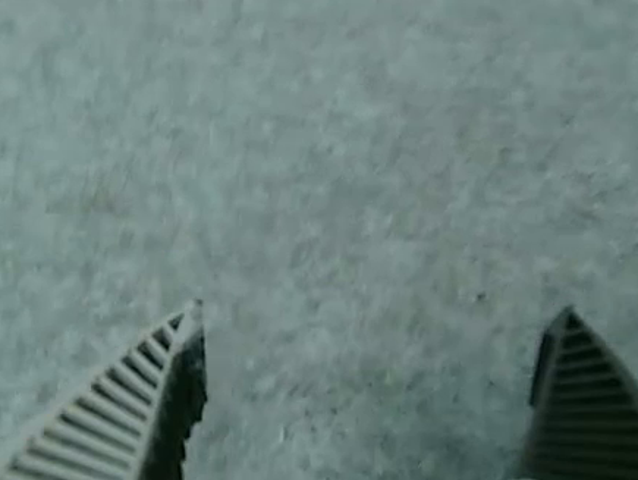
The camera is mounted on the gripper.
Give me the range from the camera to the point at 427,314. 265 mm
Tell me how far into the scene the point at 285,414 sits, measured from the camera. 241 mm
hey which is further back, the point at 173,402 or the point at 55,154 the point at 55,154
